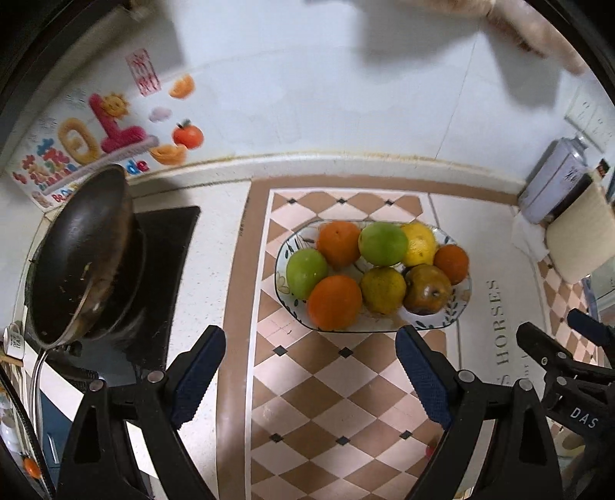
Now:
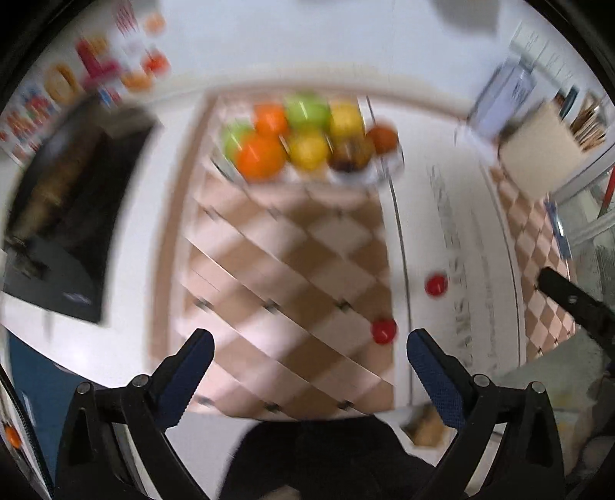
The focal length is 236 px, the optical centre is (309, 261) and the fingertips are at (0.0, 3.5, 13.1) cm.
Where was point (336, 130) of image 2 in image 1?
[410, 259]
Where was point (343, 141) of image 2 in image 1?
[421, 283]
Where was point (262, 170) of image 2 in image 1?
[339, 320]
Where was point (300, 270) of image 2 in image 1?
[373, 412]
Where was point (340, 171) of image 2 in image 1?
[416, 314]
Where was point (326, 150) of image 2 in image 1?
[401, 291]
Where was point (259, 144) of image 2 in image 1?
[335, 286]
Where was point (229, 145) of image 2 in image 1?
[296, 275]
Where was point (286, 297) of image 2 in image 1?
[357, 432]
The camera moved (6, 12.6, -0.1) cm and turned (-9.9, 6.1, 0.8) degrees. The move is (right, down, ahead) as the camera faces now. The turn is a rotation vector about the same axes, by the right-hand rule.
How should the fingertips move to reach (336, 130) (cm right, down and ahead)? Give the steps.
In image 1: (410, 259)
Lens distortion: too large to triangulate
Depth by eye ≈ 28.4 cm
Right of the camera ≈ 3.7 cm
Down from the camera ≈ -17.6 cm
From the fingertips = (right, down, depth) - fingertips = (3.7, -17.6, 28.4) - (0.0, 3.5, 13.1) = (3.7, -21.1, 15.3) cm
Between the fingers? no
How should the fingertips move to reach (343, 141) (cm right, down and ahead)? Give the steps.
In image 1: (421, 283)
Lens distortion: too large to triangulate
Depth by eye ≈ 25.7 cm
Right of the camera ≈ 4.1 cm
Down from the camera ≈ -14.4 cm
From the fingertips = (right, down, depth) - fingertips = (4.1, -14.4, 25.7) - (0.0, 3.5, 13.1) = (4.1, -17.9, 12.6) cm
Between the fingers? no
